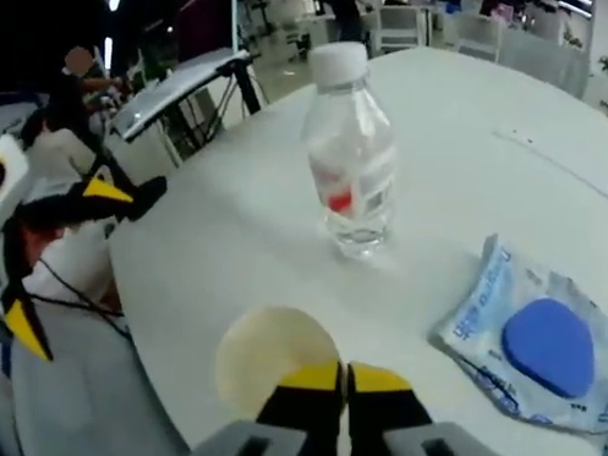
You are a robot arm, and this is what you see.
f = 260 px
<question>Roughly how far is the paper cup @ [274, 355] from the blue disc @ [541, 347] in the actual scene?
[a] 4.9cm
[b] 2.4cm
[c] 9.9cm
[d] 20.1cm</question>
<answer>d</answer>
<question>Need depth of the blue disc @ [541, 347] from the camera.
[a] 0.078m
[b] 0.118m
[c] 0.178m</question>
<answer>b</answer>
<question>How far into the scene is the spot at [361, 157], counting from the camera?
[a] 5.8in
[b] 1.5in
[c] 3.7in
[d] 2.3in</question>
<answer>a</answer>
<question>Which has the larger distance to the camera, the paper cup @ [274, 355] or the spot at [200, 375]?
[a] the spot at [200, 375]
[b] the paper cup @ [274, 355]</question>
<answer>a</answer>
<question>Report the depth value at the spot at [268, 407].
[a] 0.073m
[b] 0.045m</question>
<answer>a</answer>
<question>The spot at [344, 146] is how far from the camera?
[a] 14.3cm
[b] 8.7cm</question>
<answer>a</answer>
